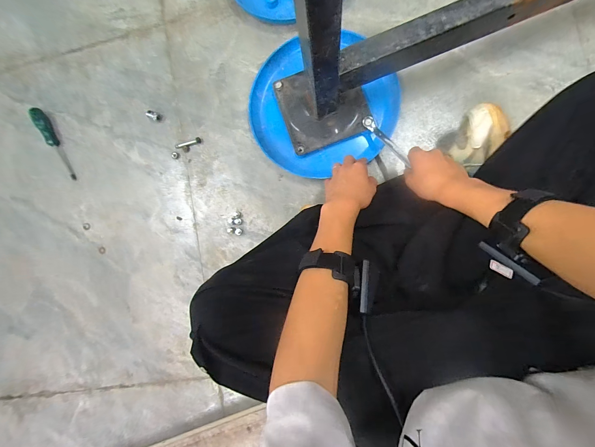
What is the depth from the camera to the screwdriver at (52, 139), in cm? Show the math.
Edge pixels: (30, 107), (77, 178)
Physical size across the line of sight ~ 20.0 cm
Apparent size = sqrt((77 - 30)**2 + (178 - 107)**2) = 85 px
Focal length ~ 260 px
Depth = focal length * physical size / apparent size = 260 * 20.0 / 85 = 61.2 cm
